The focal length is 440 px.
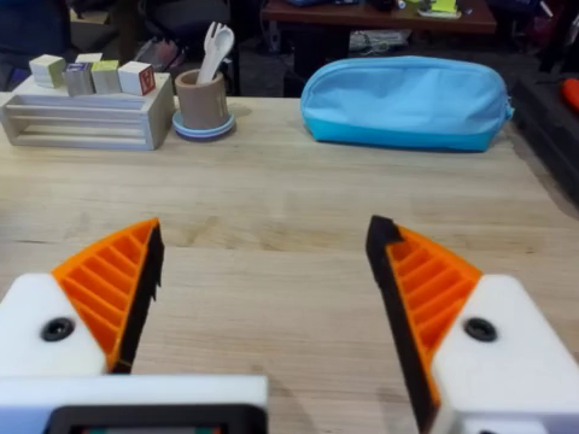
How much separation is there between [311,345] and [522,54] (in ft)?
10.355

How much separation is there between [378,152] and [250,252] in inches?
8.79

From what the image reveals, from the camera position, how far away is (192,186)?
1.545 ft

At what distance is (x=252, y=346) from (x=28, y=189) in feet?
1.018

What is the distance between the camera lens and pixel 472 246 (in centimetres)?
41.7

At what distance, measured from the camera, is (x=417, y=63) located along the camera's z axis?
1.647ft

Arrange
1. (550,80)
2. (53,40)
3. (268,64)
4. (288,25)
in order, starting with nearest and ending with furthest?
(550,80), (288,25), (53,40), (268,64)

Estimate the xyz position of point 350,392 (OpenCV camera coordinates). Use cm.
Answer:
(4.0, 11.8, 30.3)

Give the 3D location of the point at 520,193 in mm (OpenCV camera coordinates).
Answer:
(242, -25, 481)

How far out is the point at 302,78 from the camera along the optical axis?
1.521 meters

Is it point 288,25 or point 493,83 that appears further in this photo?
point 288,25

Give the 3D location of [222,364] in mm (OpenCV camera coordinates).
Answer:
(-48, 105, 313)

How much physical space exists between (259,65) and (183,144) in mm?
2644

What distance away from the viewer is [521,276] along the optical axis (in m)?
0.390

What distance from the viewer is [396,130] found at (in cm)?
51.8

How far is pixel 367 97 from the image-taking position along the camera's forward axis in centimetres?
52.0

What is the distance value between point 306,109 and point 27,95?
34.2 centimetres

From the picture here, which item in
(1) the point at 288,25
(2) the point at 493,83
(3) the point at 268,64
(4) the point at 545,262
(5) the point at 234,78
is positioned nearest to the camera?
(4) the point at 545,262

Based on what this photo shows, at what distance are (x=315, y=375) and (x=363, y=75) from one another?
34.1cm

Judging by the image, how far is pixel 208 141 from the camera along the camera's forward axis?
542 mm

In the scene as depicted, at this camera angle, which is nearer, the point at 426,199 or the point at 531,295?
the point at 531,295

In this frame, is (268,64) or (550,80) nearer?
(550,80)

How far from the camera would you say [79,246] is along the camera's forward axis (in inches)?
15.53
